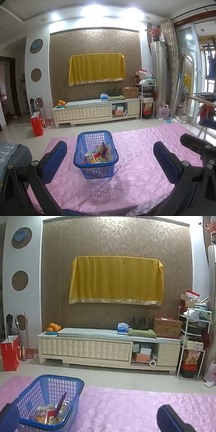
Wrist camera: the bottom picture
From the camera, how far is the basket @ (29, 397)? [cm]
45
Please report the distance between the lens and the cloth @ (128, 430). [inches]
18
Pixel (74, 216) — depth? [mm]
1955
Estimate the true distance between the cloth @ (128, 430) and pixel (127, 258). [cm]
190
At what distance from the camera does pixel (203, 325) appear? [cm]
170
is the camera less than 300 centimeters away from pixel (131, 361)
yes
